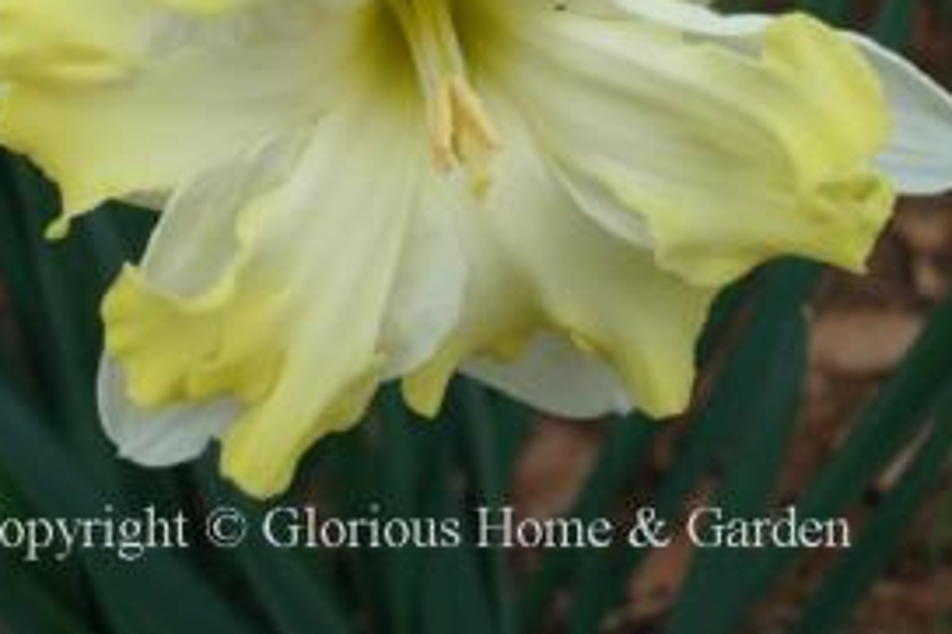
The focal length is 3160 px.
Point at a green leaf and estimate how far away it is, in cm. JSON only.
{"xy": [943, 362], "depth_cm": 35.3}
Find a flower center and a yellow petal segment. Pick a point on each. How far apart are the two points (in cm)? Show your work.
Flower center: pixel (446, 82), depth: about 27.4 cm
Yellow petal segment: pixel (281, 292), depth: about 27.1 cm
Offset across the image: about 2.3 cm
Depth offset = 27.4 - 27.1 = 0.3 cm
Distance = sqrt(offset across the image^2 + depth offset^2) = sqrt(2.3^2 + 0.3^2) = 2.3 cm
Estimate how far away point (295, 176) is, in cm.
27.5
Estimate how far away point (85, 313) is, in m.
0.363
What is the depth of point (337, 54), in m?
0.280
